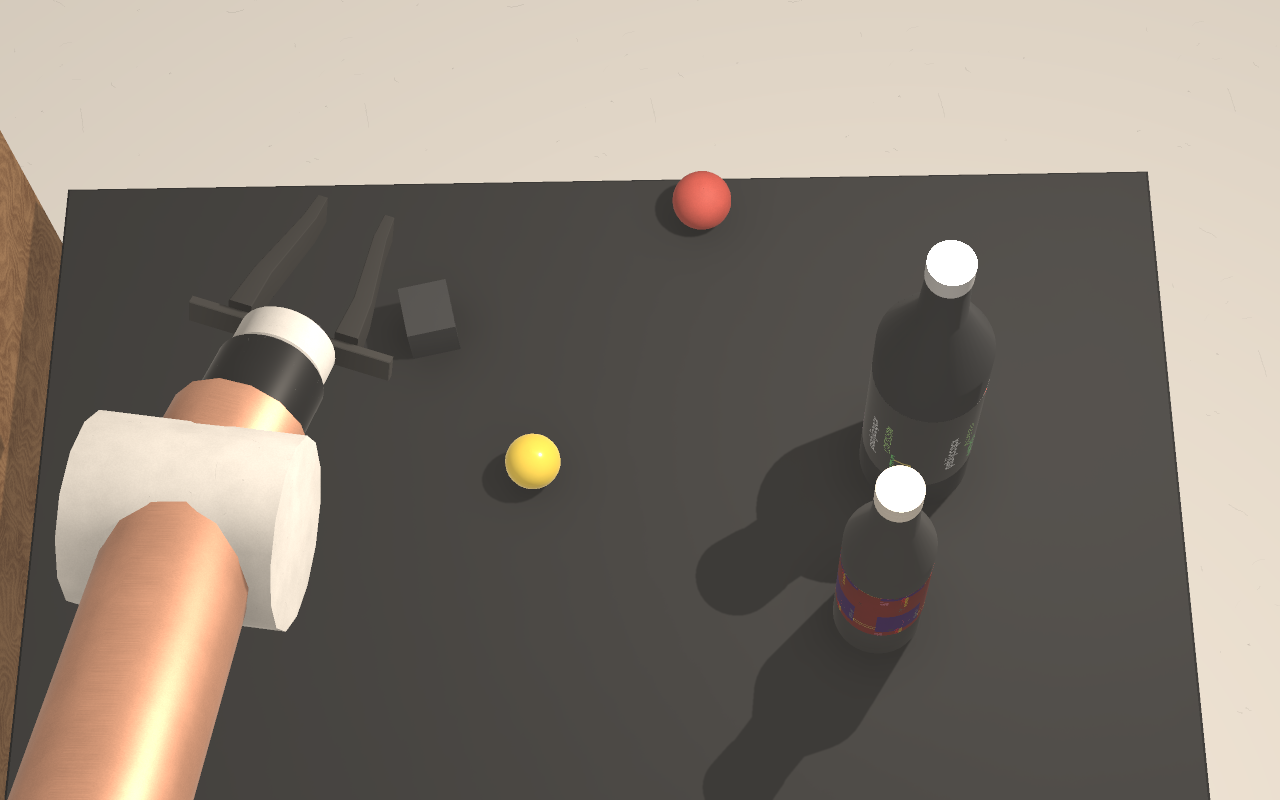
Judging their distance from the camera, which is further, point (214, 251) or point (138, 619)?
point (214, 251)

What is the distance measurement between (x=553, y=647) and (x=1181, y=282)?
4.376 ft

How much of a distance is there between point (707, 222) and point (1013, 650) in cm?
37.7

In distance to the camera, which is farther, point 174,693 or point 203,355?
point 203,355

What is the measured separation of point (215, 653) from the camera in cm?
119.9

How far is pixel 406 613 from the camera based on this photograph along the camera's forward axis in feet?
5.38

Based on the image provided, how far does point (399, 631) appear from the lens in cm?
163.6

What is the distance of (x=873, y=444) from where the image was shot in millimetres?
1608

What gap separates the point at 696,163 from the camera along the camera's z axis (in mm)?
2816

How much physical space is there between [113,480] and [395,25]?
171.5 cm

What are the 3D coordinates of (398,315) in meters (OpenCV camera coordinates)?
(-0.175, -0.061, 1.732)

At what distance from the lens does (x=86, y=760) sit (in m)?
1.10

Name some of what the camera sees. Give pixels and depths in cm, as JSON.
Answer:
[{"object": "ball", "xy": [701, 200], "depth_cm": 171.7}]

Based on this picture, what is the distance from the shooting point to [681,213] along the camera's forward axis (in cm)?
172.7

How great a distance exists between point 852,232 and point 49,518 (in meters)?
0.61

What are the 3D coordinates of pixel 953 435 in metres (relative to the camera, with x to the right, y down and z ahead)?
(0.204, 0.023, 1.553)

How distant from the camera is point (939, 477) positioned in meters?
1.62

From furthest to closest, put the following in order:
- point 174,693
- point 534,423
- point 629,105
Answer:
point 629,105 > point 534,423 > point 174,693
